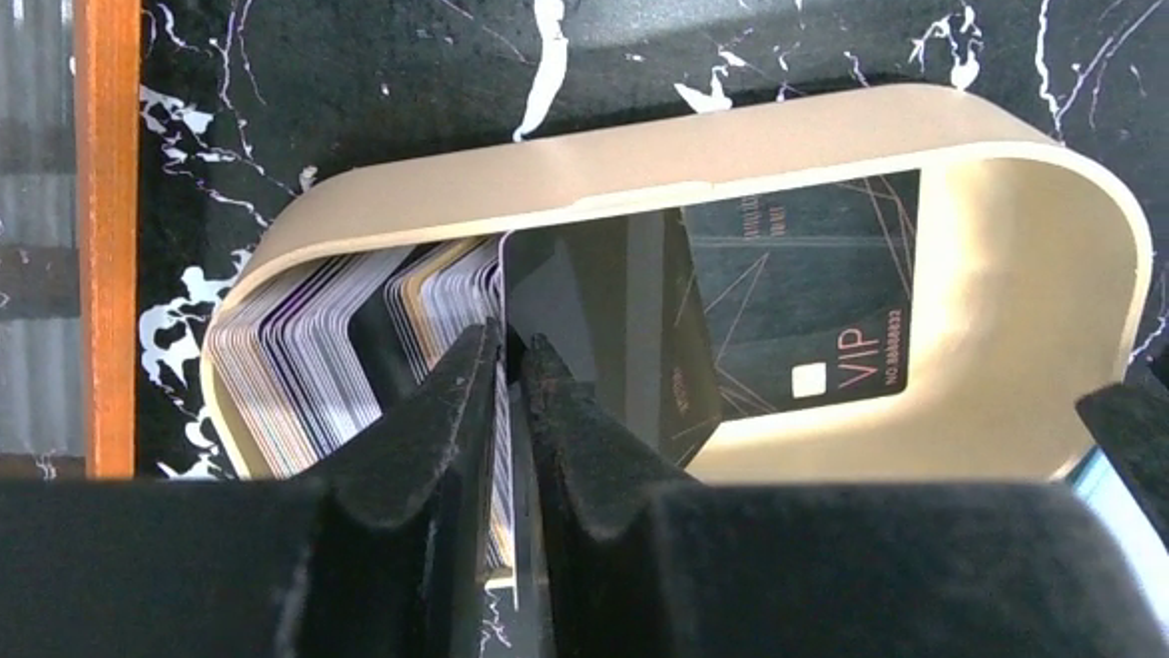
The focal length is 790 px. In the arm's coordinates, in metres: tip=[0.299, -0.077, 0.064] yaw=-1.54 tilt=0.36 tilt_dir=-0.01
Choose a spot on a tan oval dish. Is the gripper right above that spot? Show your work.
Tan oval dish: pixel (1034, 238)
Going straight down, the gripper lands at: (507, 224)
Gap right in the image ~ 0.118 m
Gap up in the image ~ 0.005 m
Image right, in the arm's axes = (cos(yaw), sin(yaw)) = (cos(-1.54), sin(-1.54)) = (0.031, -1.000)
Image up, in the arm's axes = (-sin(yaw), cos(yaw)) = (1.000, 0.031)
Move = gap right * image right + gap up * image up = 0.118 * (0.031, -1.000) + 0.005 * (1.000, 0.031) = (0.009, -0.118) m
Target = tip + move = (0.299, -0.077) + (0.009, -0.118) = (0.308, -0.195) m
Length of the move = sqrt(0.009**2 + (-0.118)**2) = 0.118 m
Lined up (within 0.02 m)? 0.118 >= 0.02, so no
